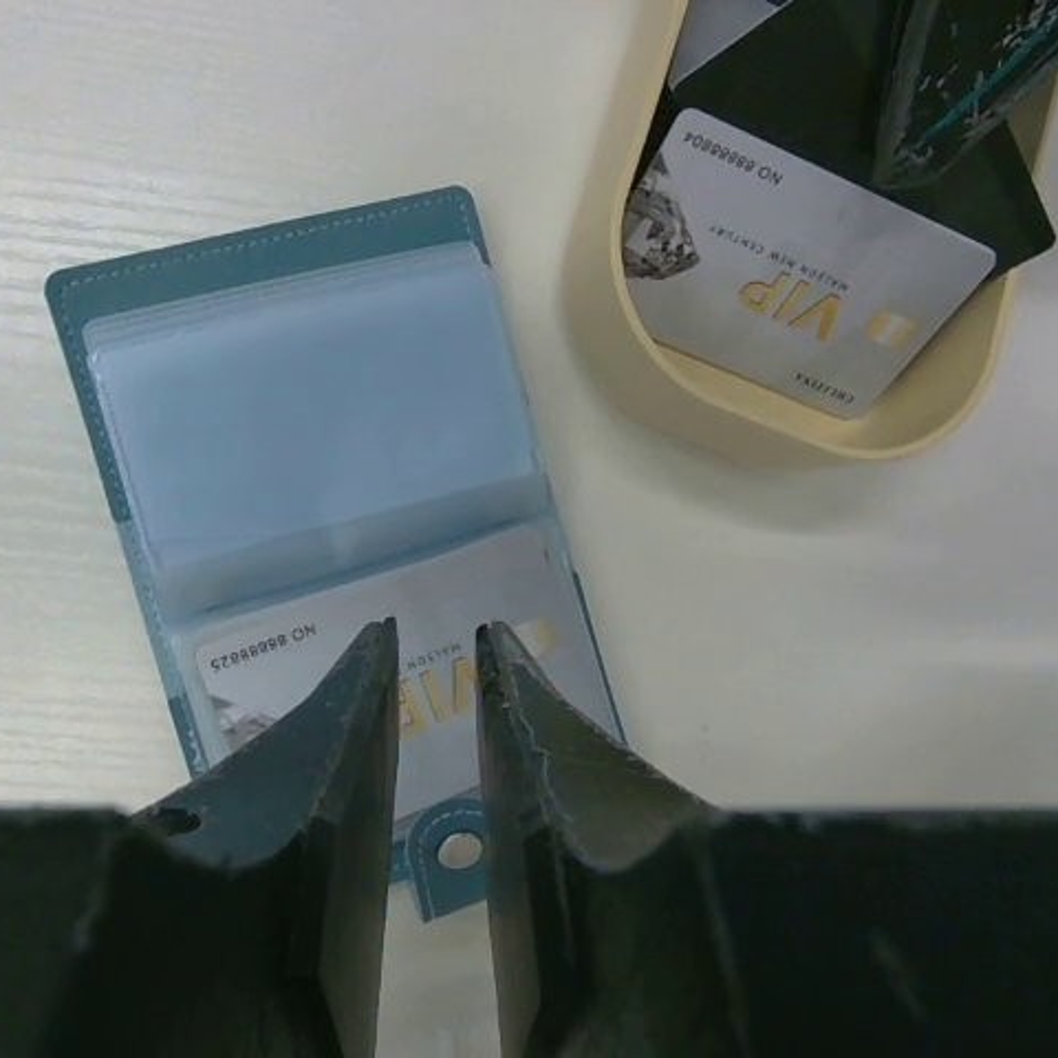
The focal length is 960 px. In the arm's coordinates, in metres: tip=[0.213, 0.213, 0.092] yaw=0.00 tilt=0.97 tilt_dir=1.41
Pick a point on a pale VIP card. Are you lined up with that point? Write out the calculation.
Pale VIP card: pixel (796, 281)
Where the gripper would land if it went straight down: (356, 622)
Gap right in the image ≈ 0.111 m
Gap up in the image ≈ 0.088 m
Image right, in the arm's axes = (cos(yaw), sin(yaw)) = (cos(0.00), sin(0.00)) = (1.000, 0.000)
Image up, in the arm's axes = (-sin(yaw), cos(yaw)) = (0.000, 1.000)
Move = gap right * image right + gap up * image up = 0.111 * (1.000, 0.000) + 0.088 * (0.000, 1.000) = (0.111, 0.088) m
New position = tip + move = (0.213, 0.213) + (0.111, 0.088) = (0.324, 0.301) m
Distance to move = sqrt(0.111^2 + 0.088^2) = 0.142 m
Lined up (within 0.02 m)? 0.142 >= 0.02, so no
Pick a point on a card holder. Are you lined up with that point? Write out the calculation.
Card holder: pixel (289, 353)
Where the gripper would land if it went straight down: (356, 622)
Gap right in the image ≈ -0.018 m
Gap up in the image ≈ 0.062 m
Image right, in the arm's axes = (cos(yaw), sin(yaw)) = (cos(0.00), sin(0.00)) = (1.000, 0.000)
Image up, in the arm's axes = (-sin(yaw), cos(yaw)) = (0.000, 1.000)
Move = gap right * image right + gap up * image up = -0.018 * (1.000, 0.000) + 0.062 * (0.000, 1.000) = (-0.018, 0.062) m
New position = tip + move = (0.213, 0.213) + (-0.018, 0.062) = (0.195, 0.275) m
Distance to move = sqrt((-0.018)^2 + 0.062^2) = 0.065 m
Lined up (within 0.02 m)? 0.065 >= 0.02, so no
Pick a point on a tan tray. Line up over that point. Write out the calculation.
Tan tray: pixel (679, 395)
Where the gripper would land if it went straight down: (356, 622)
Gap right in the image ≈ 0.067 m
Gap up in the image ≈ 0.051 m
Image right, in the arm's axes = (cos(yaw), sin(yaw)) = (cos(0.00), sin(0.00)) = (1.000, 0.000)
Image up, in the arm's axes = (-sin(yaw), cos(yaw)) = (0.000, 1.000)
Move = gap right * image right + gap up * image up = 0.067 * (1.000, 0.000) + 0.051 * (0.000, 1.000) = (0.067, 0.051) m
New position = tip + move = (0.213, 0.213) + (0.067, 0.051) = (0.280, 0.264) m
Distance to move = sqrt(0.067^2 + 0.051^2) = 0.084 m
Lined up already (within 0.02 m)? 0.084 >= 0.02, so no
